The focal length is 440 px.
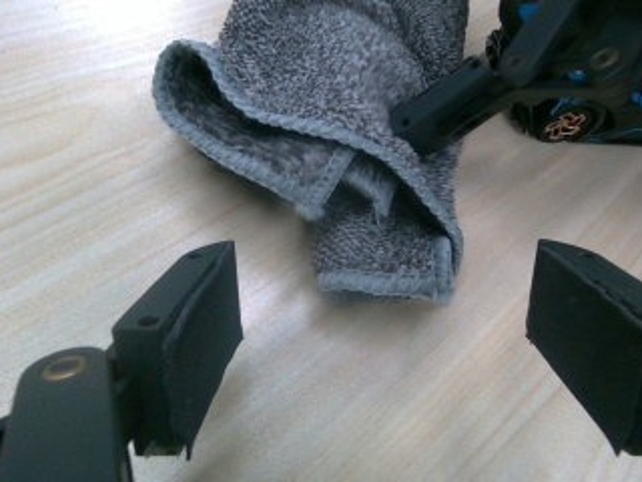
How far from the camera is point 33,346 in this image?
0.117m

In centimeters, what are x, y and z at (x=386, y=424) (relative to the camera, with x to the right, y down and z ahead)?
(1.9, 5.2, 12.3)

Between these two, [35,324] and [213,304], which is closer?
[213,304]

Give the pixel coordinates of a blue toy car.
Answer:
(638,95)

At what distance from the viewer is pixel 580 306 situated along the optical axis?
0.228ft

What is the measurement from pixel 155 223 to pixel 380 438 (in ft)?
0.307

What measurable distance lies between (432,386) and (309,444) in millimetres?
41

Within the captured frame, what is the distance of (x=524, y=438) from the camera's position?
5.03 inches

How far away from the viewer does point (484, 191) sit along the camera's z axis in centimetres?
17.3

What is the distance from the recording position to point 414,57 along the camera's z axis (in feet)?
0.536

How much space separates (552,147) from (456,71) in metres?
0.096

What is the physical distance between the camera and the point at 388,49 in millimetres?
147

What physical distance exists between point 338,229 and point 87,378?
8.0 centimetres

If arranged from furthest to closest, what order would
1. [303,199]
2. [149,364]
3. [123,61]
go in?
[123,61] → [303,199] → [149,364]

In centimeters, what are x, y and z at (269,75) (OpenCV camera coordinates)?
(-1.5, -5.0, 13.3)

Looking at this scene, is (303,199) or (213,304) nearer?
(213,304)

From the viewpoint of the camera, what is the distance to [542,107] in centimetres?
17.9

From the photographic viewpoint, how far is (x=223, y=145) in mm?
118
